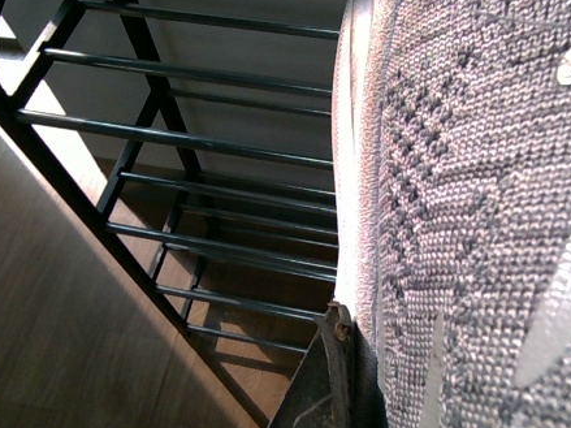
Determine whether the surface at x=50, y=234 or the surface at x=532, y=331 is closer to the camera.
The surface at x=532, y=331 is nearer.

Estimate the distance that separates the surface at x=416, y=320 and the surface at x=389, y=259. Measure in inches.
Looks like 0.5 inches.

Need depth of the surface at x=416, y=320 from the camera. Measure in inches.
Looks like 3.0 inches.

